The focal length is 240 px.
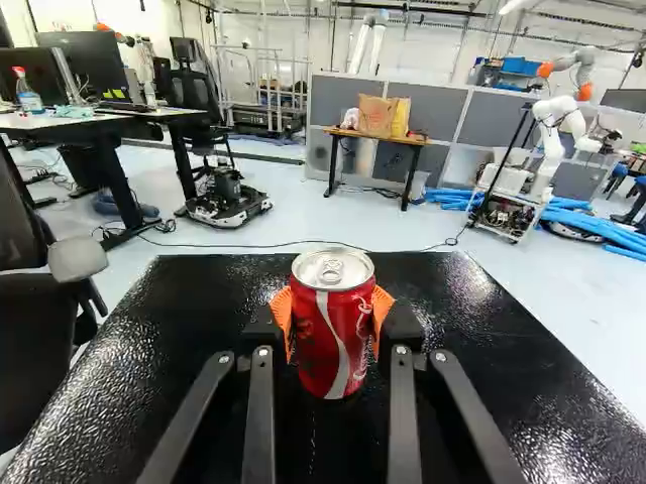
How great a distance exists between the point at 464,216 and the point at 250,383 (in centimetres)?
304.9

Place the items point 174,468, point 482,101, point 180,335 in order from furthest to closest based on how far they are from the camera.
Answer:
point 482,101, point 180,335, point 174,468

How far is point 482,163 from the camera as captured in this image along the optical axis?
273.9 cm

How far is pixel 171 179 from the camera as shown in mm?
2764

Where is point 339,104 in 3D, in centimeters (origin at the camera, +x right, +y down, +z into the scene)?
(8.0, -165.1, 266.5)

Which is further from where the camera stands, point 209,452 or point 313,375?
point 313,375

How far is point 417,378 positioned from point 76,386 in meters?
0.25

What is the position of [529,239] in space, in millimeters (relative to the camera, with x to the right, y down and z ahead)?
(1941, -130, 2347)

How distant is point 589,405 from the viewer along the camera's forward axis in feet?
0.65

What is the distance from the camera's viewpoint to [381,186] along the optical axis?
3.04 metres

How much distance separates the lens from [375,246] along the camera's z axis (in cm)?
197.1

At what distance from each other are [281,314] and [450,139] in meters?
3.11

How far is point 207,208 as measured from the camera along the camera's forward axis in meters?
1.94

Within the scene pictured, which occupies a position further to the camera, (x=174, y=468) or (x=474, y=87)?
(x=474, y=87)

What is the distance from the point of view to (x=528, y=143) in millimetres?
2430

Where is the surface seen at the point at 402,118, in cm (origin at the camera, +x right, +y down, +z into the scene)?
(60.8, -117.1, 208.9)

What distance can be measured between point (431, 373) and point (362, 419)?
0.309 ft

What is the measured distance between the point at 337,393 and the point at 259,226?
6.583ft

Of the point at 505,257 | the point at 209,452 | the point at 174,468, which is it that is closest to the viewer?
the point at 174,468

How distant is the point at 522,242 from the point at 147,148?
17.269 ft

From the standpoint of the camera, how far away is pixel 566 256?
2133mm

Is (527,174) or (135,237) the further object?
(527,174)

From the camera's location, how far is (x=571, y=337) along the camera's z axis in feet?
4.40
